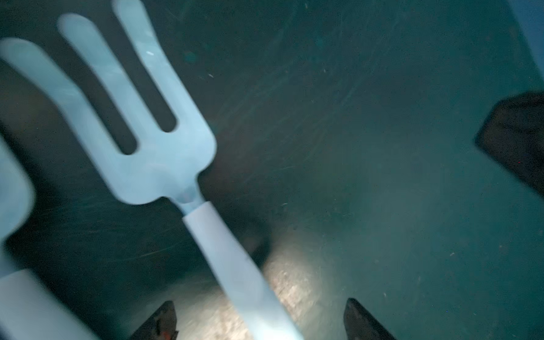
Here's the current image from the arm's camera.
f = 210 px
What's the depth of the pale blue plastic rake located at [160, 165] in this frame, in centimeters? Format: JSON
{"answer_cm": 12}
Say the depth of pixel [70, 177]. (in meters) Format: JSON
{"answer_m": 0.11}
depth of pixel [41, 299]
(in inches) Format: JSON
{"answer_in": 4}
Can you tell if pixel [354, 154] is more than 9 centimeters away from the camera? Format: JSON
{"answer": true}
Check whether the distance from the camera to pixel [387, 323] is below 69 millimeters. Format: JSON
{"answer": false}
